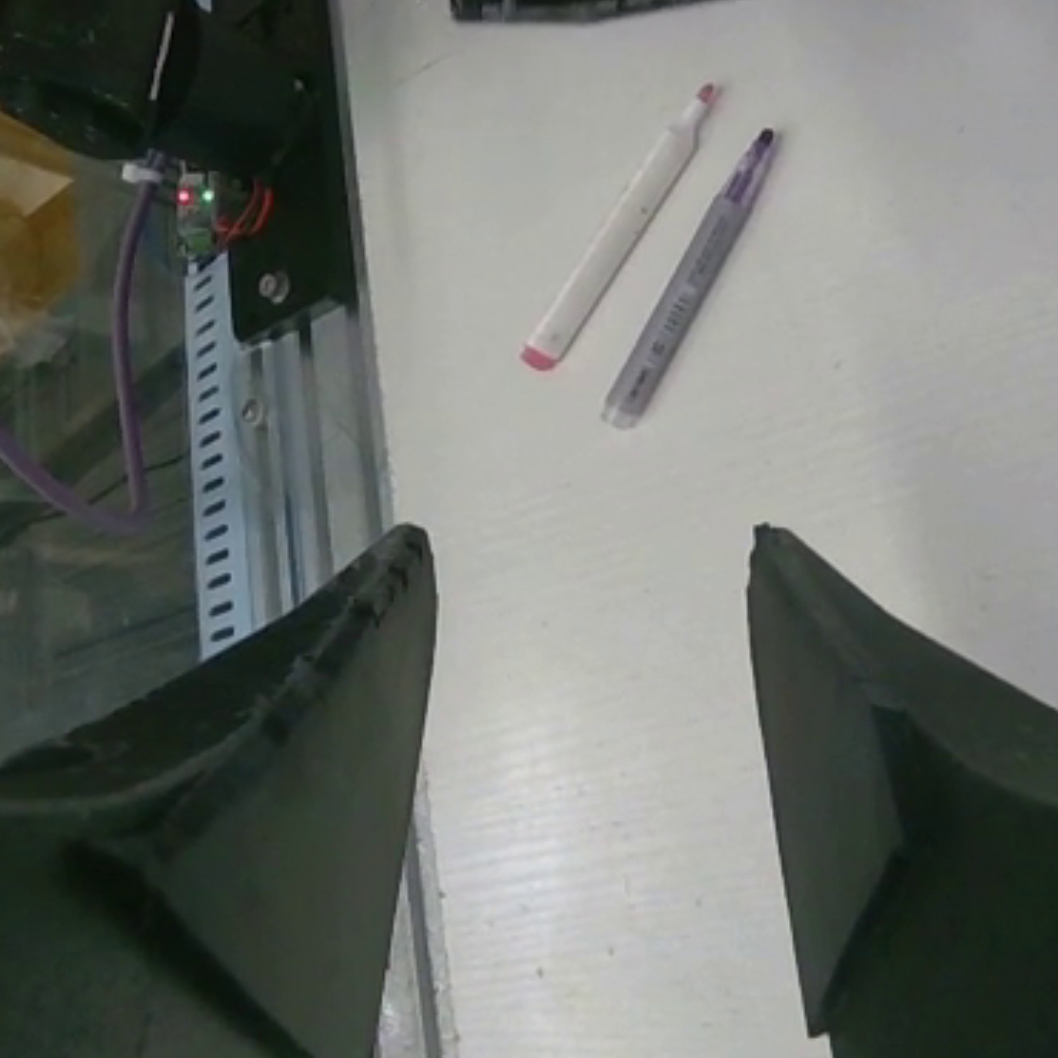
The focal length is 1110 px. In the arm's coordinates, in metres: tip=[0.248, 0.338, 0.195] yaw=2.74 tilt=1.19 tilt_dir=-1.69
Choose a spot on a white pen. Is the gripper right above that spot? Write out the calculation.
White pen: at (665, 166)
Going straight down, the gripper lands at: (983, 603)
Gap right in the image ≈ -0.091 m
Gap up in the image ≈ 0.144 m
Image right, in the arm's axes = (cos(yaw), sin(yaw)) = (cos(2.74), sin(2.74)) = (-0.920, 0.391)
Image up, in the arm's axes = (-sin(yaw), cos(yaw)) = (-0.391, -0.920)
Move = gap right × image right + gap up × image up = -0.091 × (-0.920, 0.391) + 0.144 × (-0.391, -0.920) = (0.027, -0.168) m
New position = tip + move = (0.248, 0.338) + (0.027, -0.168) = (0.275, 0.170) m
Length of the move = √(0.027² + (-0.168)²) = 0.170 m
Lined up (within 0.02 m)? 0.170 ≥ 0.02, so no
